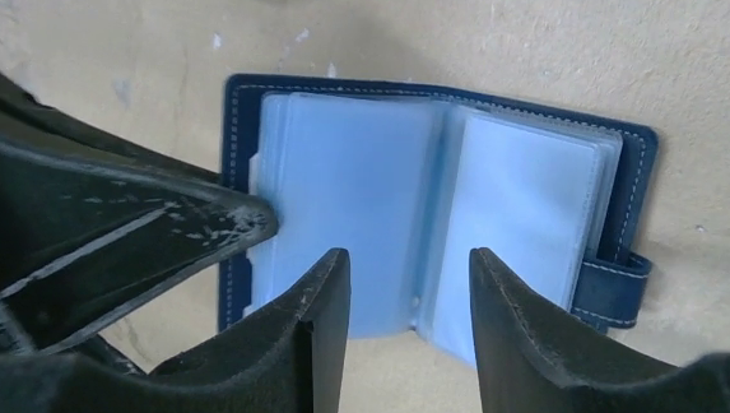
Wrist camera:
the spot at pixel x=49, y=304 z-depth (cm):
17.0
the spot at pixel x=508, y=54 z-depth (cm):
19.0
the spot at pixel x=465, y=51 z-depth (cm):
19.9
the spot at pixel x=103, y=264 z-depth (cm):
17.4
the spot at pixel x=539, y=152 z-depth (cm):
17.7
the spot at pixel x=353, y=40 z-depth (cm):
22.6
